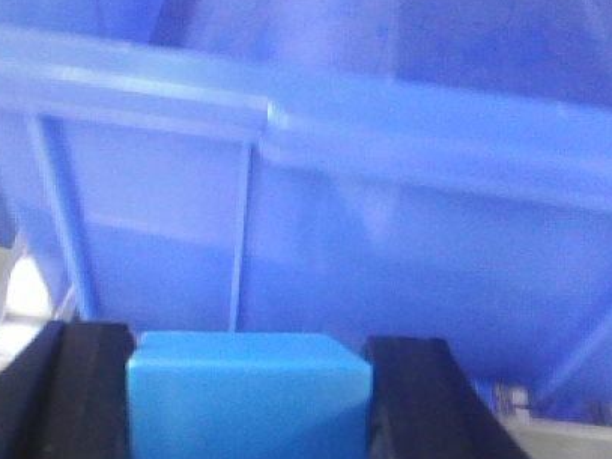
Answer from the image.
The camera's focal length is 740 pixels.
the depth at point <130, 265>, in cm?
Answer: Point <130, 265> sits about 29.7 cm away.
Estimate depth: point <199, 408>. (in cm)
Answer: Maybe 10.2 cm.
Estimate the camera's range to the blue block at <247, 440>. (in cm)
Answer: Roughly 10.5 cm.
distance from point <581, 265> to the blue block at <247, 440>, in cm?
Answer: That's roughly 19.0 cm.
